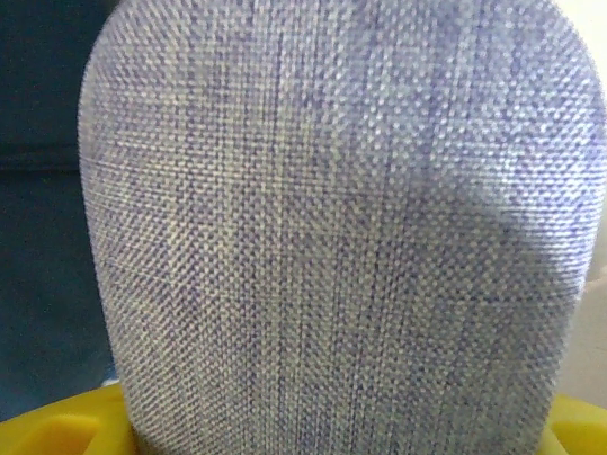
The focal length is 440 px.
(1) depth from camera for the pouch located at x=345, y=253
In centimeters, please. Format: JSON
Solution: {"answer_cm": 5.3}
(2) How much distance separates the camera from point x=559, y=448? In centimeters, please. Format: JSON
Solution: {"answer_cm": 6.1}
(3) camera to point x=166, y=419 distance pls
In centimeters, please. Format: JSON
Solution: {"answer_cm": 6.4}
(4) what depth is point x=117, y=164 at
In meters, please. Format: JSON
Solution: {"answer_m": 0.058}
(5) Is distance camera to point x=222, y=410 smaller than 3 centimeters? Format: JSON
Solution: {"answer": false}
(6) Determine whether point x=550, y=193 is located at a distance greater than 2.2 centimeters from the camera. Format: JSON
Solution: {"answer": true}
